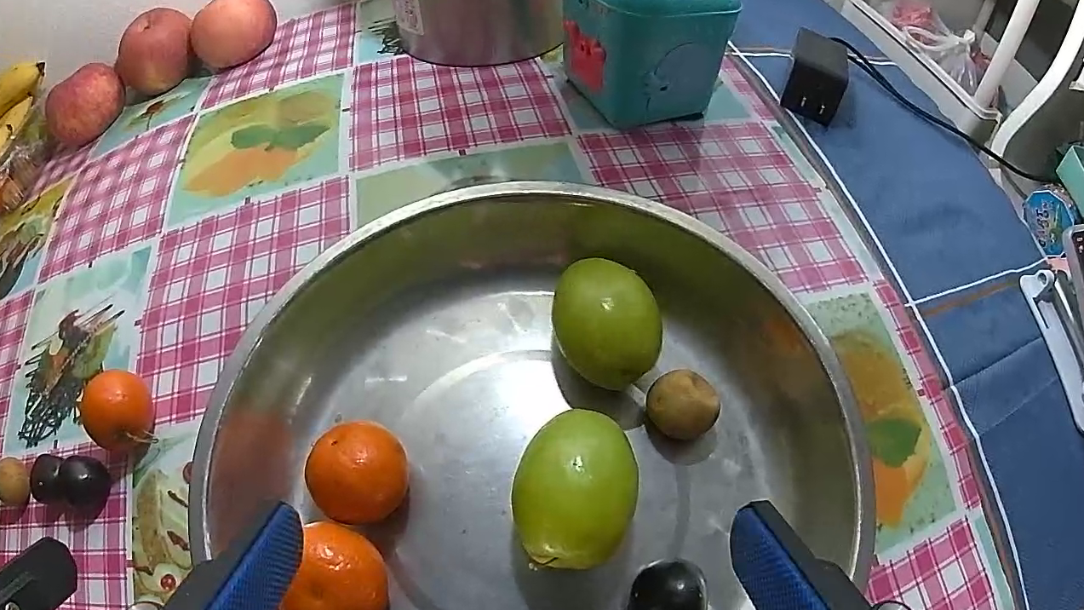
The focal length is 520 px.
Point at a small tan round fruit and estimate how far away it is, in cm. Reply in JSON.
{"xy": [683, 400], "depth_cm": 17.5}
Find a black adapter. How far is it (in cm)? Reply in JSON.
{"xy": [815, 84], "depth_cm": 25.4}
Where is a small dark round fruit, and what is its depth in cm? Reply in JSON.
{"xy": [668, 589], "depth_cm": 14.4}
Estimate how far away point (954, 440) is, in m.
0.18
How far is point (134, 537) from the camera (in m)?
0.18
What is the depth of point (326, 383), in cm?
20.0
